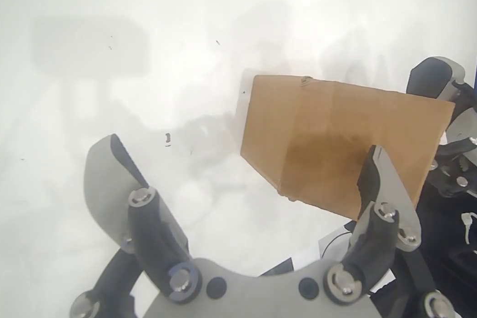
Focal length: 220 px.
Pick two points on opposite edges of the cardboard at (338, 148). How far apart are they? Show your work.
Physical span: about 14.0 cm
Endpoints: (244, 132), (429, 165)
Apparent span = sqrt((429 - 244)^2 + (165 - 132)^2) = 188 px
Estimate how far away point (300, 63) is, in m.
0.22
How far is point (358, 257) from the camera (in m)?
0.07
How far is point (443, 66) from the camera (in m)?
0.20
